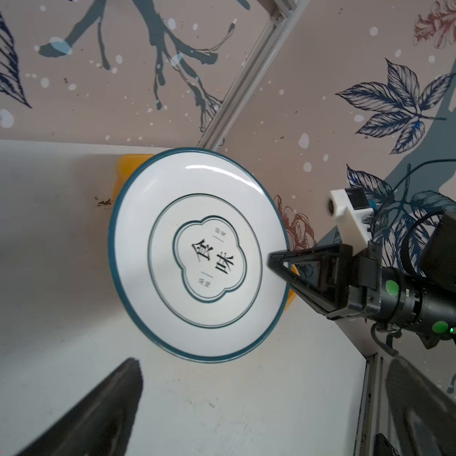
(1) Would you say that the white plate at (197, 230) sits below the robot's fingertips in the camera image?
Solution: No.
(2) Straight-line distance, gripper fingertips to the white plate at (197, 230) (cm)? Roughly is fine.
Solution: Distance is 16 centimetres.
